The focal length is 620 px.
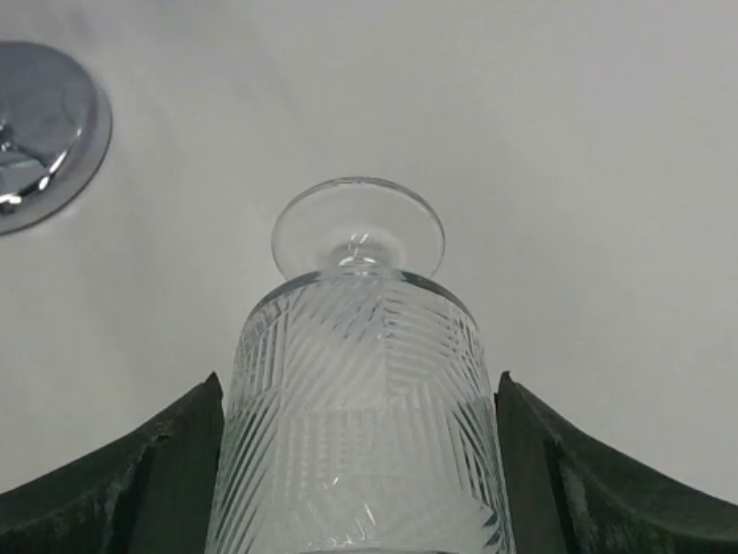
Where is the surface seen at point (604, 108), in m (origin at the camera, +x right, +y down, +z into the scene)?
(0.157, -0.112, 0.416)

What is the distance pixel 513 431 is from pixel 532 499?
0.018 meters

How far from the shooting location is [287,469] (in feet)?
0.390

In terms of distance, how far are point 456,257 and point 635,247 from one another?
0.355 ft

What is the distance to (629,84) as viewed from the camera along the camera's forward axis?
1.387ft

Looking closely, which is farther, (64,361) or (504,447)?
(64,361)

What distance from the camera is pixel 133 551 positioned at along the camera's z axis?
93 millimetres

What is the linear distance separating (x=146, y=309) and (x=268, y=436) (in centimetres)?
27.6

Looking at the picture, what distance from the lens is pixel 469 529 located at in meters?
0.115

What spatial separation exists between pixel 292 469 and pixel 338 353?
2.7 cm

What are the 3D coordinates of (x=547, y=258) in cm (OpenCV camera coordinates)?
(10.7, -1.1, 37.2)

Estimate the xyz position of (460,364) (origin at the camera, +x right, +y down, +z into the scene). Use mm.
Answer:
(21, 21, 143)

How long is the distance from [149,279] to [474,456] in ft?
0.996

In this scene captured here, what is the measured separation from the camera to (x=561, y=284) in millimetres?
365

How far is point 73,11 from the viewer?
0.487 metres

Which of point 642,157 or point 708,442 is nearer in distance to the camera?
point 708,442

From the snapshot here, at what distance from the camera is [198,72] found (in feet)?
1.486

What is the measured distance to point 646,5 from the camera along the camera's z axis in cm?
45.2

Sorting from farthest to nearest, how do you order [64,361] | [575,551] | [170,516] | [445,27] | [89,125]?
1. [445,27]
2. [89,125]
3. [64,361]
4. [170,516]
5. [575,551]

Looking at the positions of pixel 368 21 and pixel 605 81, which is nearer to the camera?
pixel 605 81

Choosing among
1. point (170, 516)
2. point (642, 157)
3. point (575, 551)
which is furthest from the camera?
point (642, 157)

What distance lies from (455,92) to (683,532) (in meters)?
0.400

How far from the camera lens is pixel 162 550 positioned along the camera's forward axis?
10.4cm
